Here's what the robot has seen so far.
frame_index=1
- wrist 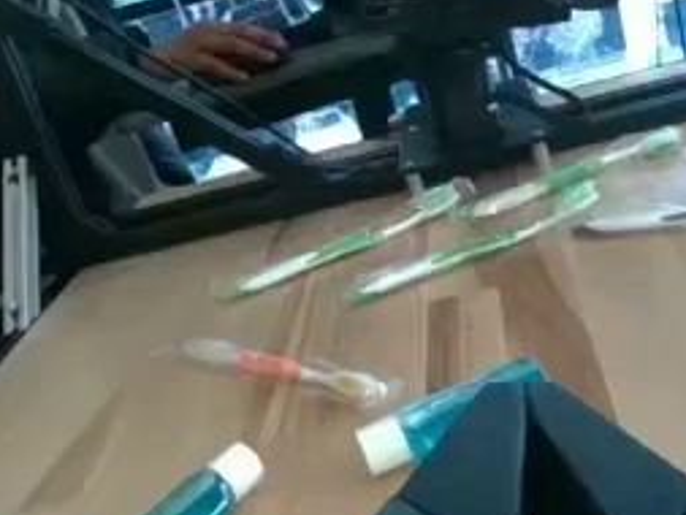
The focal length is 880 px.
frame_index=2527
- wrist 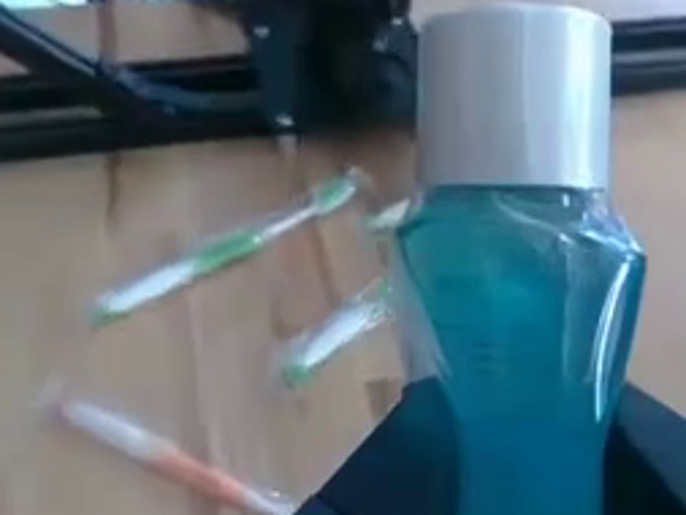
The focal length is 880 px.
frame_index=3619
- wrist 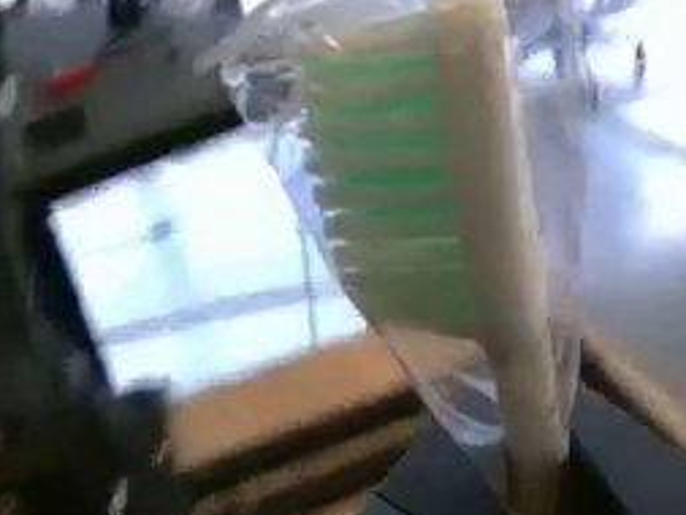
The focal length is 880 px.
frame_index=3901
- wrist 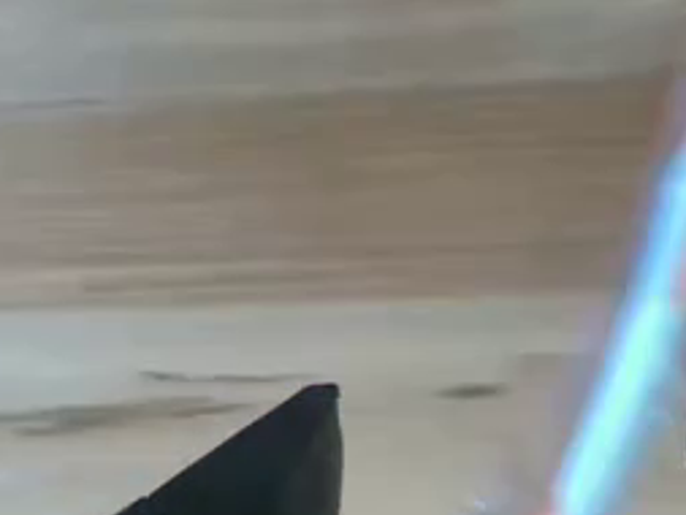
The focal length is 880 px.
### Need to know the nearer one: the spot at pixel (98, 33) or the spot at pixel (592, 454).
the spot at pixel (98, 33)

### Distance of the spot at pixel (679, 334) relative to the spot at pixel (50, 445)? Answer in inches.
around 4.2 in

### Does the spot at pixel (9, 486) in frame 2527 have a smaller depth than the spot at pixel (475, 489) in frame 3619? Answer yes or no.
no

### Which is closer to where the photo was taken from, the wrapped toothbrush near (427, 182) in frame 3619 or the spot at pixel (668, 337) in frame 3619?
the wrapped toothbrush near (427, 182) in frame 3619

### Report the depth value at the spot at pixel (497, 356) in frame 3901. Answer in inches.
around 5.6 in

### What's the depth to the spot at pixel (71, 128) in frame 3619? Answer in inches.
around 36.1 in

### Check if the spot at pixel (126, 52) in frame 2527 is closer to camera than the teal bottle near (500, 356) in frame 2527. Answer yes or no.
no

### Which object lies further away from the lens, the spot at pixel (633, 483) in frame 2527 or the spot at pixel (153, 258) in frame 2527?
the spot at pixel (153, 258) in frame 2527

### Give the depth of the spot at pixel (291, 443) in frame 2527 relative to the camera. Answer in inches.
around 18.9 in

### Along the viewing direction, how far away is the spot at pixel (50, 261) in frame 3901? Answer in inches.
around 5.6 in

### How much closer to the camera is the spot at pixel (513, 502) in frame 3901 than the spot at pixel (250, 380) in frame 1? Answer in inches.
14.5 in

